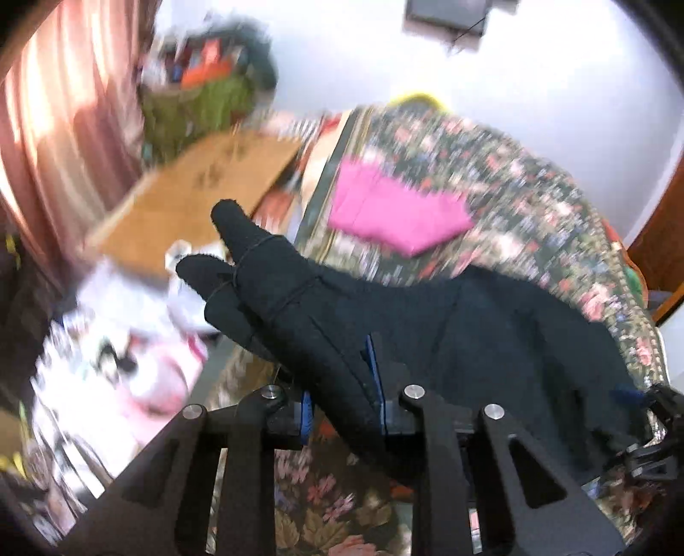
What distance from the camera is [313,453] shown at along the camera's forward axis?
0.555 ft

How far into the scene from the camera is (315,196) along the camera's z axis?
43.9 cm

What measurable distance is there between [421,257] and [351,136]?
0.370 metres

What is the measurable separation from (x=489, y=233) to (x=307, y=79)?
1416mm

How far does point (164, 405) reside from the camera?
0.271 meters

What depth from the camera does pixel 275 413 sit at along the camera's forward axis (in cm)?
7.3

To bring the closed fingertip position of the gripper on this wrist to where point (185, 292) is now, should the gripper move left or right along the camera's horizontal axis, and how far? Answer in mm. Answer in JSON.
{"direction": "left", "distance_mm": 218}

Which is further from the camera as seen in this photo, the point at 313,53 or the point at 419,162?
the point at 313,53

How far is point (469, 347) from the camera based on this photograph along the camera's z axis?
0.196m

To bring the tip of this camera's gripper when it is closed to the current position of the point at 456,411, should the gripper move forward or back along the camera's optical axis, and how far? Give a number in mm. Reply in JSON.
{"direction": "back", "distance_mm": 60}

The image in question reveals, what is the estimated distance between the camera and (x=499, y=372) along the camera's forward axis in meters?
0.173

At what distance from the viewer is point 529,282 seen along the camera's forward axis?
25.1cm

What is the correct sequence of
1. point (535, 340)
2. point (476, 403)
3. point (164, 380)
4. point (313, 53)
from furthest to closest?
point (313, 53) → point (164, 380) → point (535, 340) → point (476, 403)

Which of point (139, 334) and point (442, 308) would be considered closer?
point (442, 308)

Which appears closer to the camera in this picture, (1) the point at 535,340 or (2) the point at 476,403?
(2) the point at 476,403

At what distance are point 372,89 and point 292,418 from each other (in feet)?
5.098

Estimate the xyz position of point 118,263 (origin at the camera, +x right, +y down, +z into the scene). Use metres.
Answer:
(-0.432, -0.025, 0.369)

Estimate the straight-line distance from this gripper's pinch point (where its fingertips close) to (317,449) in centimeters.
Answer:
10.9

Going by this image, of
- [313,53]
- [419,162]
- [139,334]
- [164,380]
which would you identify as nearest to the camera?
[164,380]

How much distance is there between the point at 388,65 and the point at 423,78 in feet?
0.634

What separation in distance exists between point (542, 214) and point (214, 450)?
68.2 centimetres

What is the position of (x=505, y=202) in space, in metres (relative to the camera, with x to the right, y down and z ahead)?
(0.303, -0.136, 0.408)

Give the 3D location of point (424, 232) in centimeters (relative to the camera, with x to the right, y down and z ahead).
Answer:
(13.4, -7.1, 41.5)

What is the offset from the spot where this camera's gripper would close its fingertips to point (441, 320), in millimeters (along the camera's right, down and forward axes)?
(89, 5, 92)

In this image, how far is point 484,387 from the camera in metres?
0.166

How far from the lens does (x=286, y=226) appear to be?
48.7 cm

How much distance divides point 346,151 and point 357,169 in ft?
0.333
